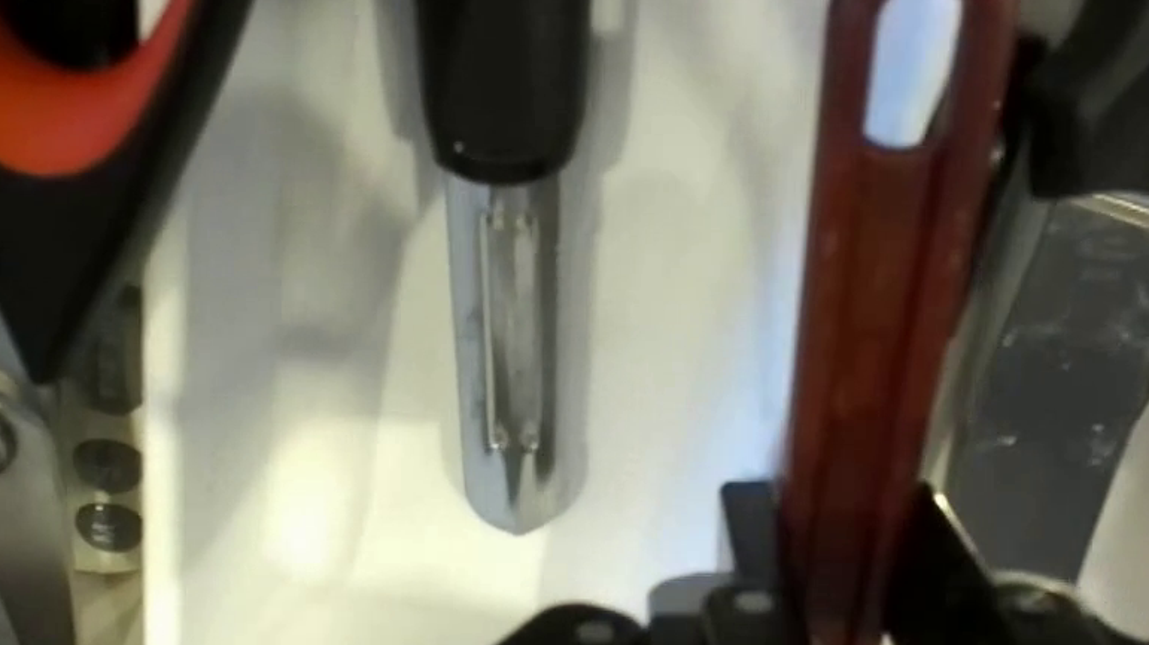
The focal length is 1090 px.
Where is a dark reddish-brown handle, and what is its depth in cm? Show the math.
Position in the image: (896, 195)
Edge pixels: (804, 290), (959, 311)
Size in pixels = √((959 - 804)² + (311 - 290)²) = 156 px
Real size ≈ 1.8 cm
Distance from the camera = focal length · real size / size in pixels = 1090 · 1.8 / 156 = 12.6 cm
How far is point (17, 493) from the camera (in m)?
0.156
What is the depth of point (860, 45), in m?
0.109
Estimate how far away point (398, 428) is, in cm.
21.8
